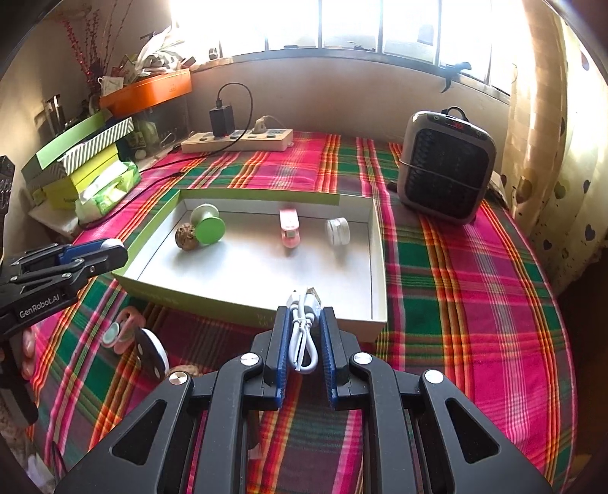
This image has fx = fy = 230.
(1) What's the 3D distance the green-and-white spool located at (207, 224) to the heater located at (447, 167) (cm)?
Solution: That's roughly 27.4 cm.
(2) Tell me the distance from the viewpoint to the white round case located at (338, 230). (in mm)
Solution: Around 222 mm.
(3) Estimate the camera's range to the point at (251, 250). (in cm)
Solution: That's 23.6 cm.
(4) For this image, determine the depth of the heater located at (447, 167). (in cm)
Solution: I'd estimate 22.0 cm.
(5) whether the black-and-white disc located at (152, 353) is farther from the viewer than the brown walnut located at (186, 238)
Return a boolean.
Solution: False
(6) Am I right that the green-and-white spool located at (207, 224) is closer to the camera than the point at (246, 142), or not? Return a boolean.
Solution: True
